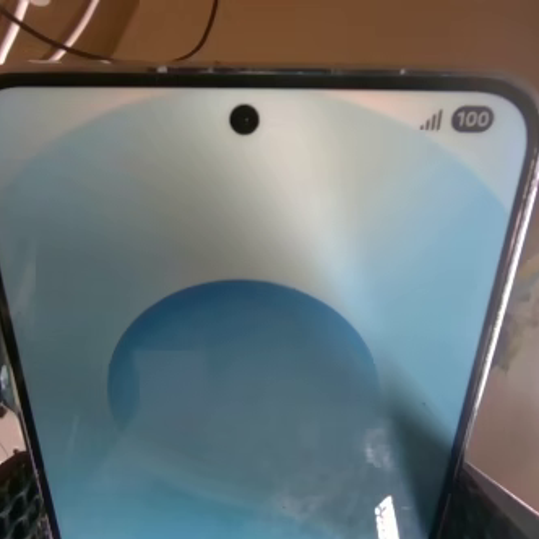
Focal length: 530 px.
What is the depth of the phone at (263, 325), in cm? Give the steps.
Real span ≈ 6.9 cm
Edge pixels: (0, 325), (497, 325)
Apparent span = 497 − 0 = 497 px
Depth = focal length × real span ÷ apparent span = 530 × 6.9 ÷ 497 = 7.4 cm
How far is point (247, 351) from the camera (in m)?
0.075
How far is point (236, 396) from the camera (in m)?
0.079
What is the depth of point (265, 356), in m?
0.076
